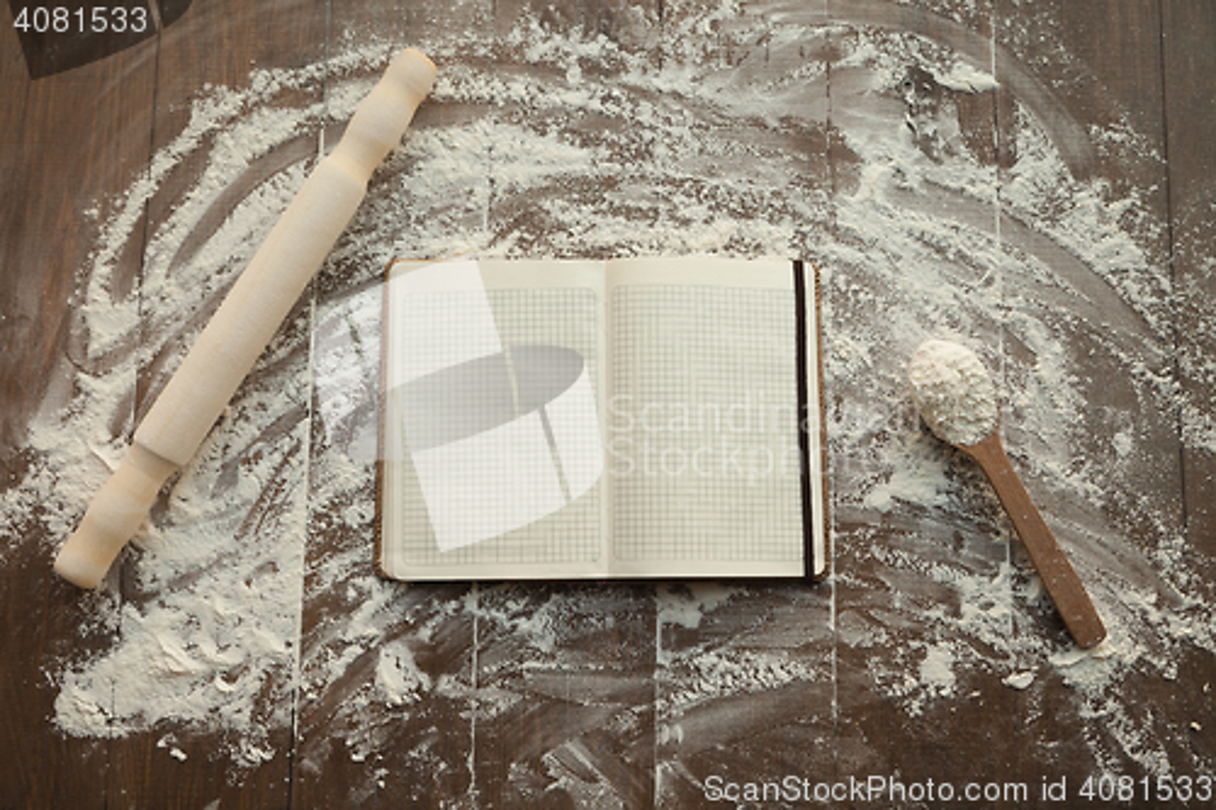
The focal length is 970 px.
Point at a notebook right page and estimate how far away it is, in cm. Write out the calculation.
Pixel: (704, 419)
Opposite edges: (696, 259), (711, 575)
Apparent size = sqrt((711 - 696)^2 + (575 - 259)^2) = 316 px
Actual size ≈ 20.8 cm
Depth = focal length * actual size / apparent size = 970 * 20.8 / 316 = 63.8 cm
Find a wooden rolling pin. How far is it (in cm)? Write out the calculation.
Pixel: (246, 322)
Opposite edges: (71, 580), (421, 54)
Apparent size = sqrt((421 - 71)^2 + (580 - 54)^2) = 632 px
Actual size ≈ 40.6 cm
Depth = focal length * actual size / apparent size = 970 * 40.6 / 632 = 62.3 cm
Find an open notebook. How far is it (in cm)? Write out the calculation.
Pixel: (601, 419)
Opposite edges: (383, 419), (820, 419)
Apparent size = 820 - 383 = 437 px
Actual size ≈ 28.8 cm
Depth = focal length * actual size / apparent size = 970 * 28.8 / 437 = 63.9 cm
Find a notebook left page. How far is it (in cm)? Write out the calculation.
Pixel: (492, 422)
Opposite edges: (490, 577), (494, 261)
Apparent size = sqrt((494 - 490)^2 + (577 - 261)^2) = 316 px
Actual size ≈ 20.8 cm
Depth = focal length * actual size / apparent size = 970 * 20.8 / 316 = 63.8 cm
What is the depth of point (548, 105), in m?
0.675
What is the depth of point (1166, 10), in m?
0.691
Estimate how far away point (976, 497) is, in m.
0.655
